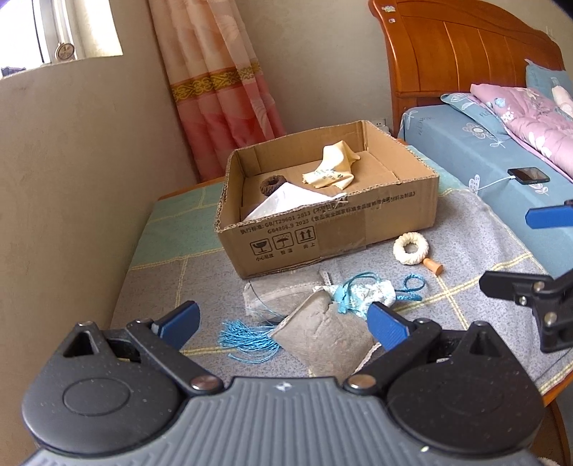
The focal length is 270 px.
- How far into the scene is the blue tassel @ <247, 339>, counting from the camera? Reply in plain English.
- Along the camera's viewing axis, the blue tassel @ <247, 339> is 249 mm out.
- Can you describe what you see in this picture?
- An open cardboard box and several small items, including crumpled pouches and a cream ring, sit on a cloth-covered surface beside a bed, with black gripper parts in the foreground.
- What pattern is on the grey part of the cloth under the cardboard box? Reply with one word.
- Stripes
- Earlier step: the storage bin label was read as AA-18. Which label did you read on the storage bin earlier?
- It was AA-18.
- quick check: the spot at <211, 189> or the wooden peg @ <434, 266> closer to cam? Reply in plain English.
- Looking at the spot at <211, 189> and the wooden peg @ <434, 266>, what sits nearer the lens is the wooden peg @ <434, 266>.
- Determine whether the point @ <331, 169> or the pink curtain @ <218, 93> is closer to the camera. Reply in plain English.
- Comparing the point @ <331, 169> with the pink curtain @ <218, 93>, the nearer to the camera is the point @ <331, 169>.
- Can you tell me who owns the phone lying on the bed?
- No, the photo can't show that.
